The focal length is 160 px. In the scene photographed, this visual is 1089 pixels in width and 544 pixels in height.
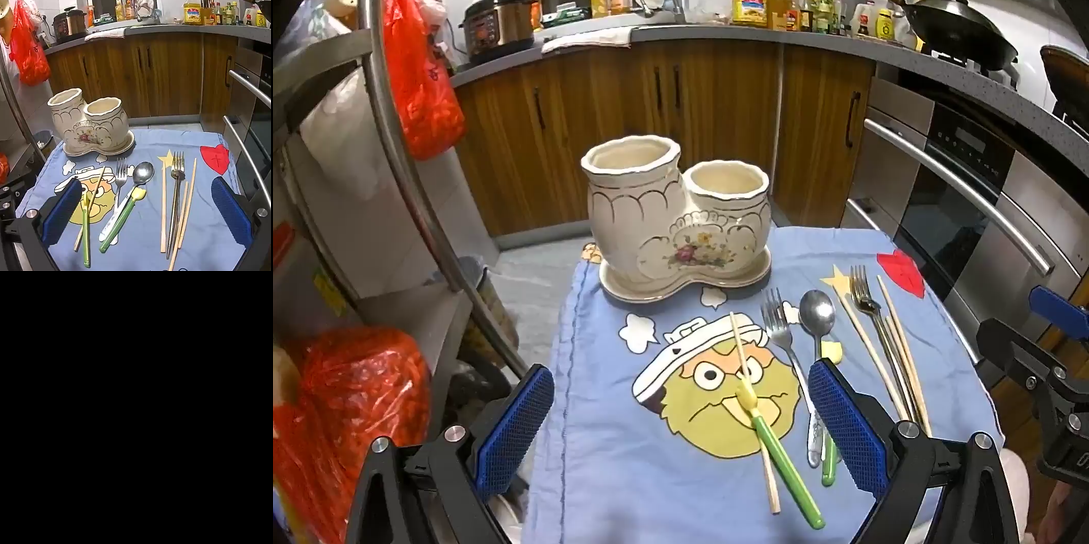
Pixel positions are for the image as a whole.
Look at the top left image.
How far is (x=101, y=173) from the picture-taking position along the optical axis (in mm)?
336

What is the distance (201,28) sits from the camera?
2.565 feet

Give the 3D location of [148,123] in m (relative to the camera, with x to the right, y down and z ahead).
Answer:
(0.106, -0.103, 1.353)

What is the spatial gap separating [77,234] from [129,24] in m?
1.668

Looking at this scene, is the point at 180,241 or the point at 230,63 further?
the point at 230,63

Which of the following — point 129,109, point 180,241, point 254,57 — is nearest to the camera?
point 180,241

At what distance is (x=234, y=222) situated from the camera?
69 millimetres

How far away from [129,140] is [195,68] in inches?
35.82

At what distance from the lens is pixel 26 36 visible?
0.653 m

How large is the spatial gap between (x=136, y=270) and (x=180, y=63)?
113.3 centimetres

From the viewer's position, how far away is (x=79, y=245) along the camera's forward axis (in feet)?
0.685

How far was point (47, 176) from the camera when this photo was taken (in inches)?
13.55

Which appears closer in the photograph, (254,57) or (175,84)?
(254,57)

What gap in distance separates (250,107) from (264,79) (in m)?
0.131

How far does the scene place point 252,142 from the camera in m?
0.470

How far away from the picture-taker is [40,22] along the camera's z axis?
2.411 feet

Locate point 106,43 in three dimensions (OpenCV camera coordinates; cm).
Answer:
(-20.5, -63.6, 96.5)
